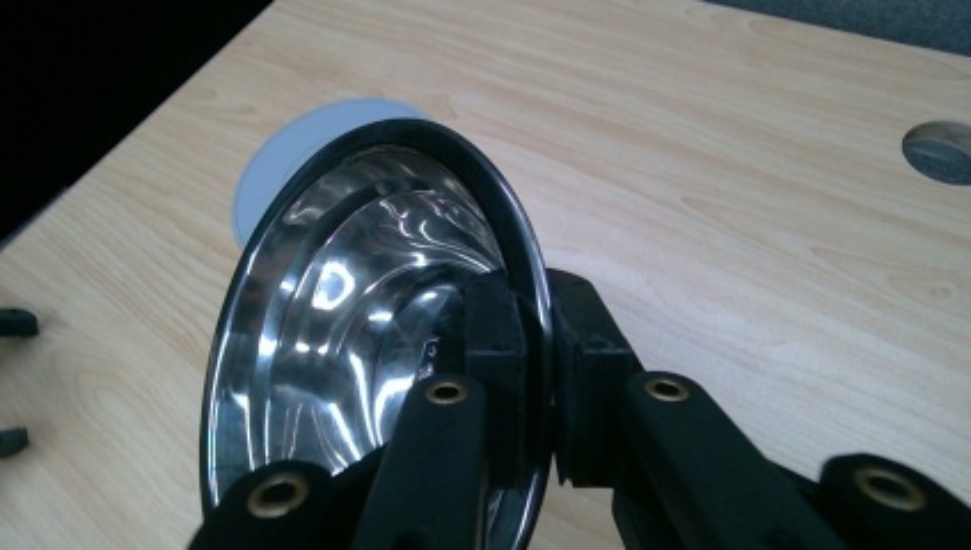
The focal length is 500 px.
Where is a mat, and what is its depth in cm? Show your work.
Pixel: (301, 138)
Opposite edges: (231, 209), (386, 98)
Size in the image = √((386 - 231)² + (209 - 98)²) = 191 px
Actual size ≈ 14.5 cm
Depth = focal length · actual size / size in the image = 500 · 14.5 / 191 = 38.0 cm
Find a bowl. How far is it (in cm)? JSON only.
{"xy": [353, 333], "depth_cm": 17.1}
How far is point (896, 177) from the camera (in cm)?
29.8
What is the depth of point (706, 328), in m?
0.273
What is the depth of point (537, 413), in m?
0.087
